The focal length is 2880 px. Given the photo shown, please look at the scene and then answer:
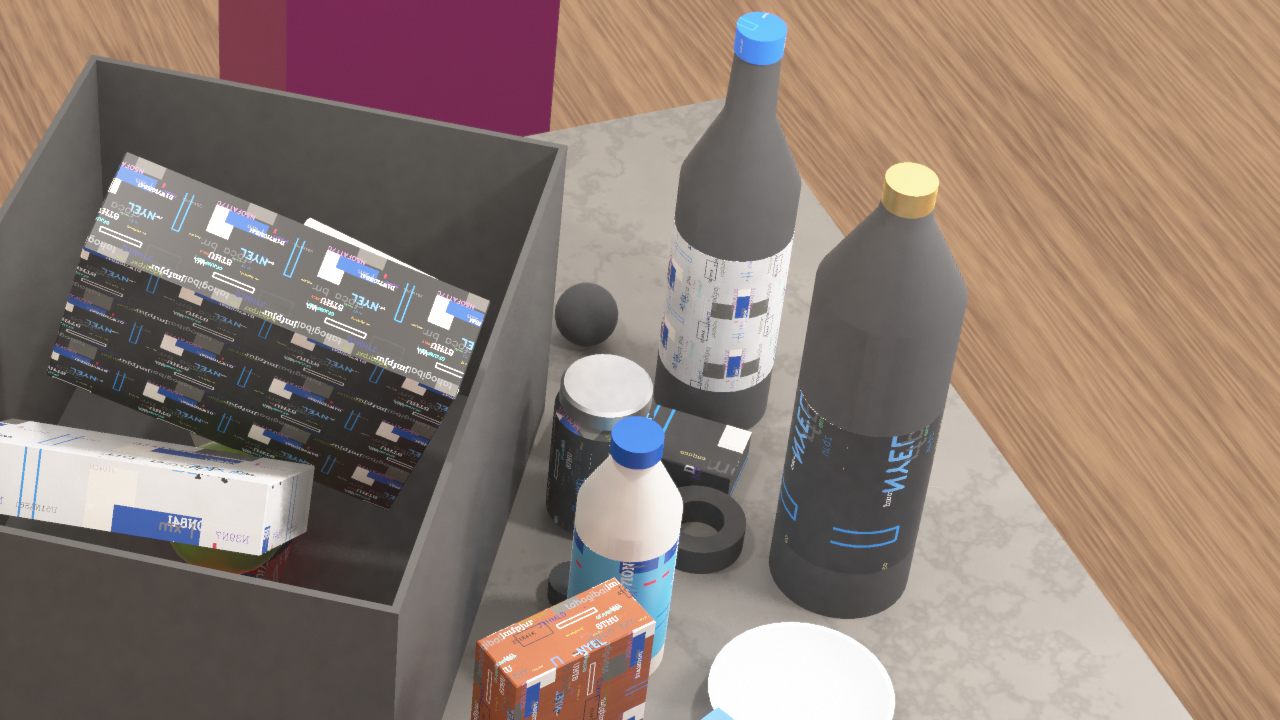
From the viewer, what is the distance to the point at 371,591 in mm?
1753

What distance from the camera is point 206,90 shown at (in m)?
1.765

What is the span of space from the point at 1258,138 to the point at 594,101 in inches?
33.13

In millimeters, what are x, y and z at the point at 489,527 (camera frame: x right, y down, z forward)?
(-90, 101, 1731)

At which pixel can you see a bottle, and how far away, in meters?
(869,406), 1.655 meters

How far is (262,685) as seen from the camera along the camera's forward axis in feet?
4.935

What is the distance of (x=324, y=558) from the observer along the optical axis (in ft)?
5.808

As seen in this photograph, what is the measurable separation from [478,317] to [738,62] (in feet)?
0.924

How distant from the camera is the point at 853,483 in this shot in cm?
169.7

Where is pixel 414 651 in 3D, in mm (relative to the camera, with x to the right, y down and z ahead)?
(-119, 154, 1527)

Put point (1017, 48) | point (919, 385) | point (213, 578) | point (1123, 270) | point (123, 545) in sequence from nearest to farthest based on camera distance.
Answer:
point (213, 578) < point (919, 385) < point (123, 545) < point (1123, 270) < point (1017, 48)

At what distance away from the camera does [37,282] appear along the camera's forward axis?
173.7cm

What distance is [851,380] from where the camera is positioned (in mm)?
1648

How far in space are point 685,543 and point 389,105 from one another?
4.468ft

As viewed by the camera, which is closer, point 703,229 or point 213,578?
point 213,578

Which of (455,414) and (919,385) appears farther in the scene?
(455,414)

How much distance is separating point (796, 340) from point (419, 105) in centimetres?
119.0

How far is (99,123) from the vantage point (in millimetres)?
1799
